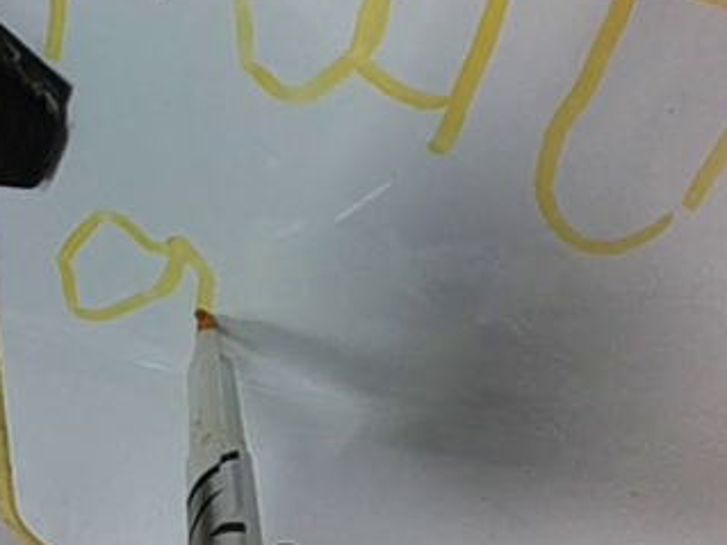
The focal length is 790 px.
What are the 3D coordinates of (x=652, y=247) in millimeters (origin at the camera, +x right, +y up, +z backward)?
(48, 3, -124)

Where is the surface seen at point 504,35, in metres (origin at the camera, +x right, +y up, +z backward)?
(0.021, 0.034, -0.109)

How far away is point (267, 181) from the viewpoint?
5.10 inches

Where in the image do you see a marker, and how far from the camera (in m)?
(219,470), 0.109 m

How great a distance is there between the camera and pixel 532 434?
0.492ft

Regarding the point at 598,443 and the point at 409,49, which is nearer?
the point at 409,49

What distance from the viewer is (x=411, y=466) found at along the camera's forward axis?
16.0cm

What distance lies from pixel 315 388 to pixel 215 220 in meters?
0.04

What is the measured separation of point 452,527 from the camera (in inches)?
6.62

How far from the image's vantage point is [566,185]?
0.12 m

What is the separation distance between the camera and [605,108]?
0.371 ft

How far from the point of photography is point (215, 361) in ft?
0.45

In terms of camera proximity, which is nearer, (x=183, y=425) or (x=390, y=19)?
(x=390, y=19)

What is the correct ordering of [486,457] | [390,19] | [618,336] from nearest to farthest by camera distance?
[390,19] < [618,336] < [486,457]

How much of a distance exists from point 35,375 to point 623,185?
0.13m

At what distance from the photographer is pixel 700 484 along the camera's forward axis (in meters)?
0.15

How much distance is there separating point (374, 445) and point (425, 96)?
75 mm

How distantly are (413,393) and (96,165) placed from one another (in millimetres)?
73
